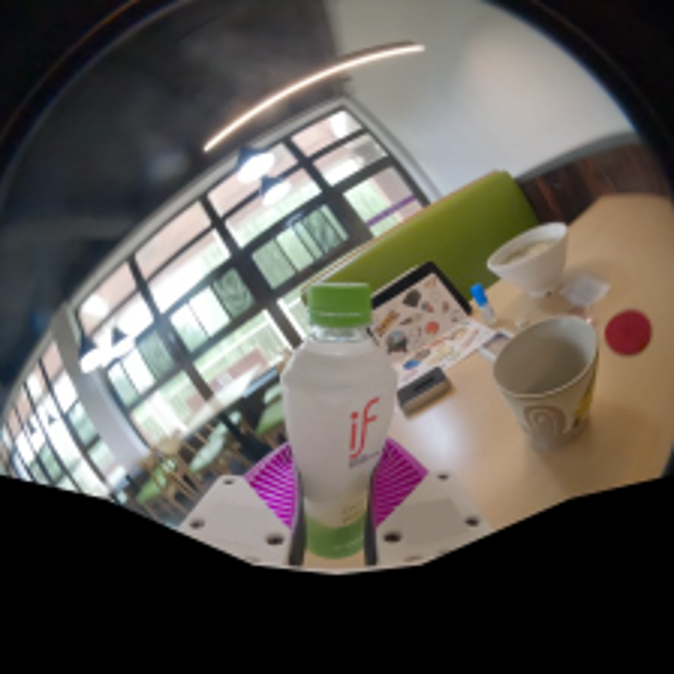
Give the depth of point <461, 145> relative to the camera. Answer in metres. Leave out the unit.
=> 1.52
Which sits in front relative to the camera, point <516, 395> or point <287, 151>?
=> point <516, 395>
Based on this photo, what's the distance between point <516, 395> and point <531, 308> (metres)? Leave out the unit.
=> 0.34
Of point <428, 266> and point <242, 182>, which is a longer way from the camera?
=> point <242, 182>
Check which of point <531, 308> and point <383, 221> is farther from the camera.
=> point <383, 221>
